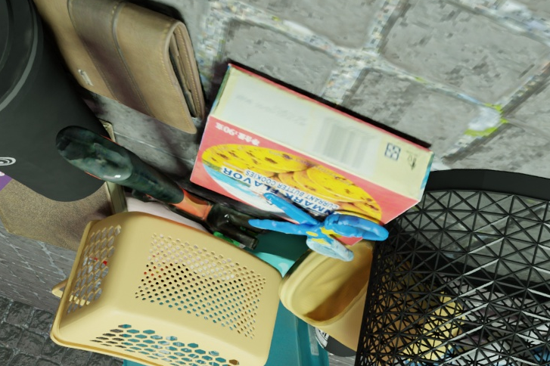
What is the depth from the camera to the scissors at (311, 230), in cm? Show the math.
Edge pixels: (264, 197), (387, 231)
True size parallel to the image plane ≈ 9.7 cm
Apparent size = sqrt((387 - 264)^2 + (231 - 197)^2) = 128 px
Focal length ≈ 690 px
Depth = focal length * true size / apparent size = 690 * 9.7 / 128 = 52.3 cm
